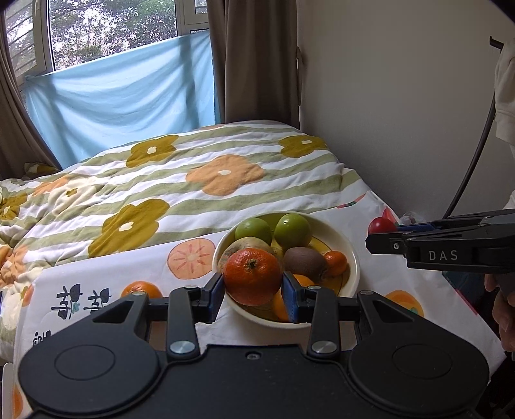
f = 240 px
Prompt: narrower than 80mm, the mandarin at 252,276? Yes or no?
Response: Yes.

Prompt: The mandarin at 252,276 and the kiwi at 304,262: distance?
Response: 17.7cm.

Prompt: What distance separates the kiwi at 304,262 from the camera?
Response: 29.9cm.

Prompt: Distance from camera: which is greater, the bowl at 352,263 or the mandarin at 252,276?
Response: The bowl.

